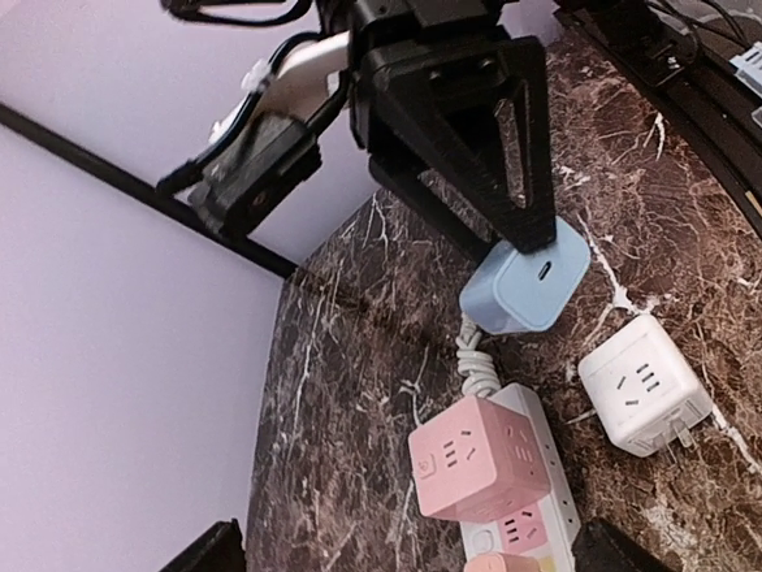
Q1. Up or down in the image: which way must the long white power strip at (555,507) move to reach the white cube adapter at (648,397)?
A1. up

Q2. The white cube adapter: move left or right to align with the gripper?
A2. left

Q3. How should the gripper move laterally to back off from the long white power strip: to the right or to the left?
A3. left

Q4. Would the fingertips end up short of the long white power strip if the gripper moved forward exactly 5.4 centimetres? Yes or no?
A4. yes

